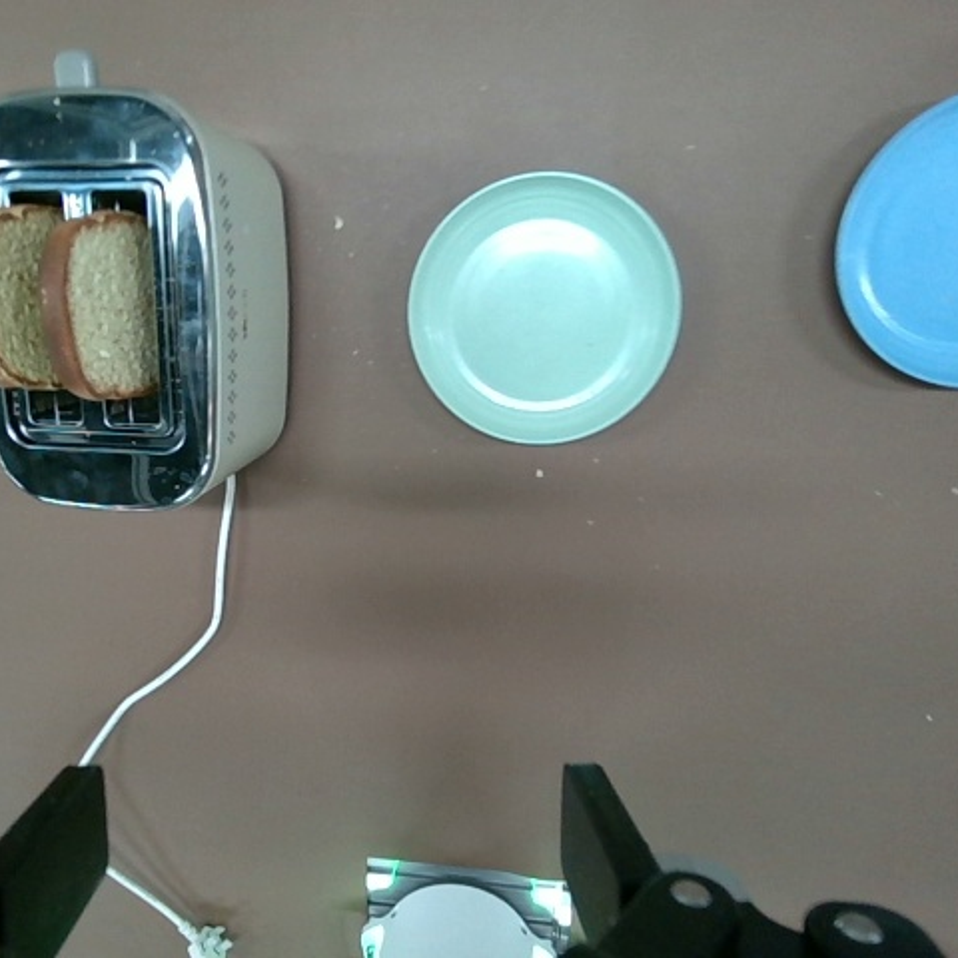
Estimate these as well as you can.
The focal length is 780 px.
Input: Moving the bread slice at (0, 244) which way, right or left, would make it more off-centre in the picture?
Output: left
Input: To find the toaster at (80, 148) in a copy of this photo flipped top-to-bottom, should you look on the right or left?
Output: left
